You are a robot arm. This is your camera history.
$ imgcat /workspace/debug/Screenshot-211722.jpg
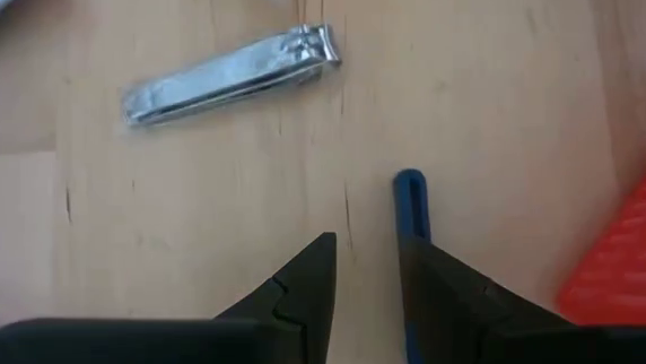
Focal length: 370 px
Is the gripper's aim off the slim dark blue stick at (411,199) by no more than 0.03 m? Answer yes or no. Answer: Yes
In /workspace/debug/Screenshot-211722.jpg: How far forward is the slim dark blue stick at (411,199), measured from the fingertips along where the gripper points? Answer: Around 0.02 m forward.
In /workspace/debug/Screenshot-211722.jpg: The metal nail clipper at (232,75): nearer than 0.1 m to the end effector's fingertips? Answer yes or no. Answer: Yes
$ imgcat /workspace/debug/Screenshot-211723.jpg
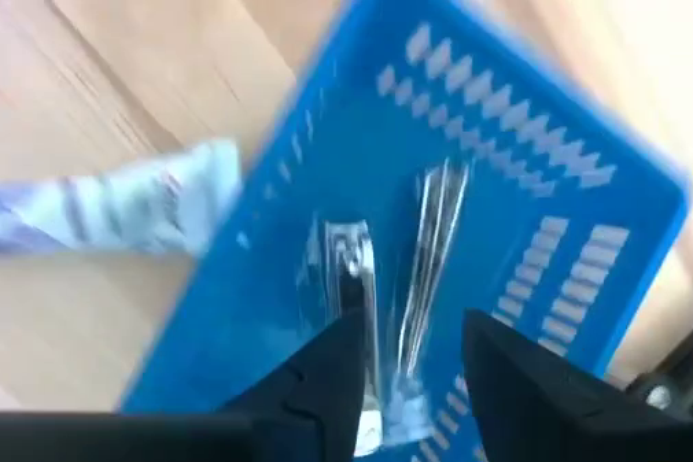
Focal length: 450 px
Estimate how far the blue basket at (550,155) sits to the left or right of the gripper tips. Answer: That's 0.04 m to the right.
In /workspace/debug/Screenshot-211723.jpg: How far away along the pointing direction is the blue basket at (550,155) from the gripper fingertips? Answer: Around 0.05 m to go.
